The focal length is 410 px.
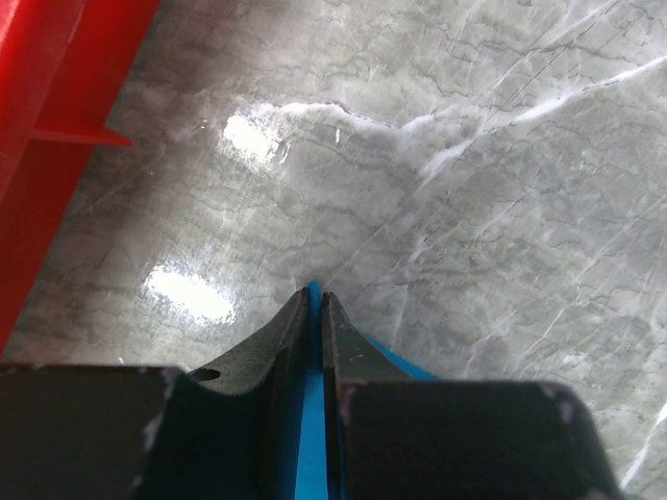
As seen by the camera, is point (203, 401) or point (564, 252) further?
point (564, 252)

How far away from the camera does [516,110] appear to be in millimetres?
143

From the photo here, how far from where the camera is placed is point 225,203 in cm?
14.5

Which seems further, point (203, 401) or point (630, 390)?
point (630, 390)

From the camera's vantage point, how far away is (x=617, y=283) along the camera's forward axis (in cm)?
15.9

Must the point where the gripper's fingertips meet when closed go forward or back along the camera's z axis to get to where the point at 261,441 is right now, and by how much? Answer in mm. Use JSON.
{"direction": "back", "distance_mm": 96}

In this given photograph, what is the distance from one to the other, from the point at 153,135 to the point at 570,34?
0.484 ft

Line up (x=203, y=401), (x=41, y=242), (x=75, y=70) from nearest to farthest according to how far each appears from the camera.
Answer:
(x=203, y=401) < (x=75, y=70) < (x=41, y=242)

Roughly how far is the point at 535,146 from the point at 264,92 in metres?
0.098

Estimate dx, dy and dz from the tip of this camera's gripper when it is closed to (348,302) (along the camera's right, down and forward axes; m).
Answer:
(0.012, 0.001, 0.005)

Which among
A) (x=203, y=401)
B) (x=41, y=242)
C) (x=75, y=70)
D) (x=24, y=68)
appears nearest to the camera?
(x=203, y=401)

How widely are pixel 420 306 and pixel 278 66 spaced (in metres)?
0.100

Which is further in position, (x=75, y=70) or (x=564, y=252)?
(x=564, y=252)

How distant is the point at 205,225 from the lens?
0.478 feet

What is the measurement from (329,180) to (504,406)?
0.120 meters

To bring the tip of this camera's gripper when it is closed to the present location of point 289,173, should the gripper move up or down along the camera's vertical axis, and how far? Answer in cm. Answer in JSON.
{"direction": "up", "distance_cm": 4.6}

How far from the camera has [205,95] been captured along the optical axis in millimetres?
137

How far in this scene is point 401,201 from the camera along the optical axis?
148 mm

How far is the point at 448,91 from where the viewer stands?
0.141m

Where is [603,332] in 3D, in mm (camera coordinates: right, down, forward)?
(110, 32, 163)

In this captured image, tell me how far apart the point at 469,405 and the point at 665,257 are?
0.173 m

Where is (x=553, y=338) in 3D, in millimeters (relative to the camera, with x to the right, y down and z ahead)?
(89, 34, 162)

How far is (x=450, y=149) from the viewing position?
0.475 feet

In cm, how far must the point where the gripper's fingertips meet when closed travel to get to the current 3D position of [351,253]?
2.2

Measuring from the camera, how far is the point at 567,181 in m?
0.149

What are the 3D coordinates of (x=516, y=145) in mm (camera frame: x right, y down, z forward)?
(66, -39, 146)

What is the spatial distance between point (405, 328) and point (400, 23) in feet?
0.356
